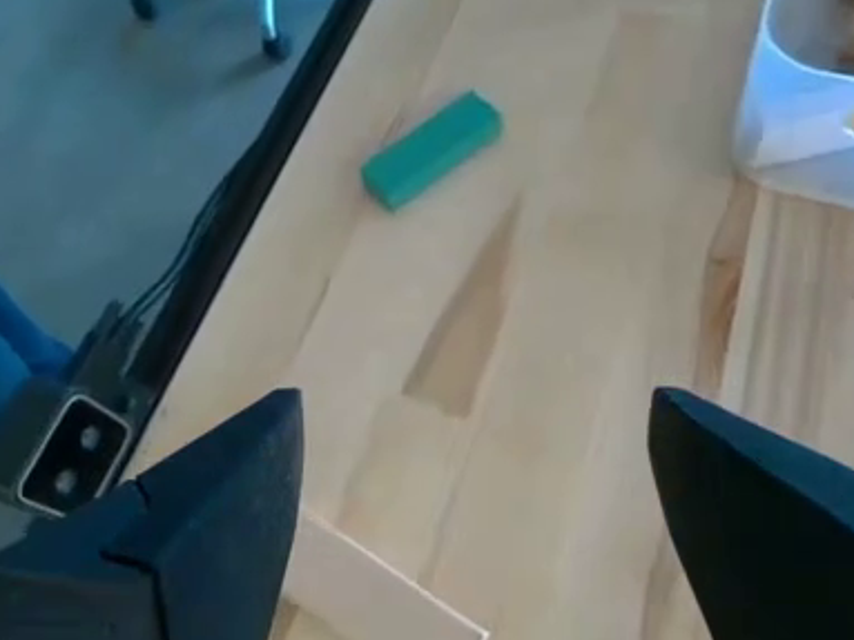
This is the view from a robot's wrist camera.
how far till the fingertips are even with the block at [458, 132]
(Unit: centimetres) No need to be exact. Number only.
27
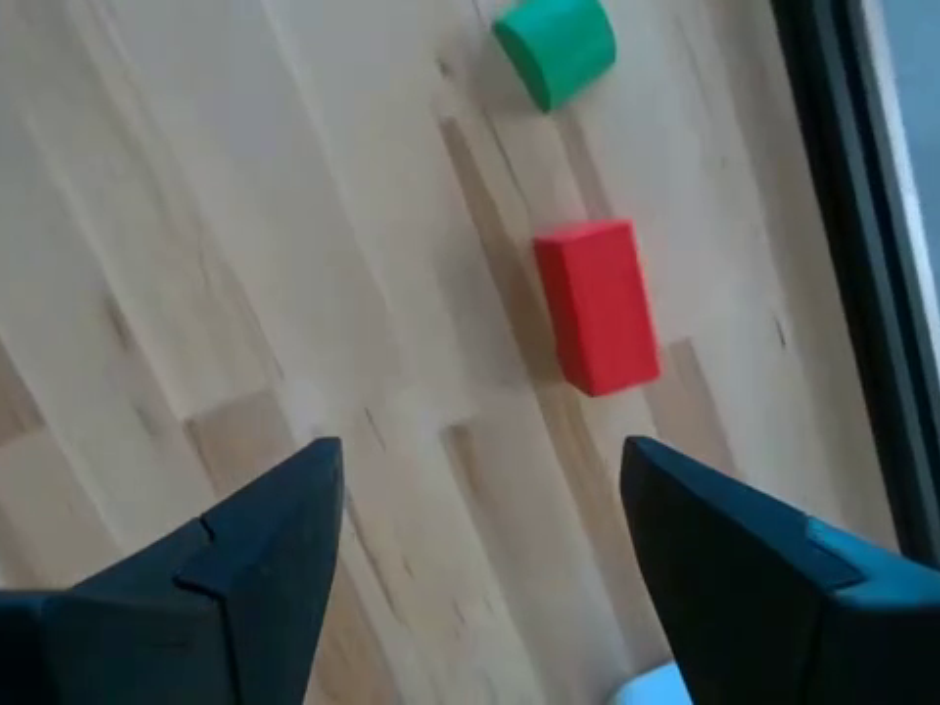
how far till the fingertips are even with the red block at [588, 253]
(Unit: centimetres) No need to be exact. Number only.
13
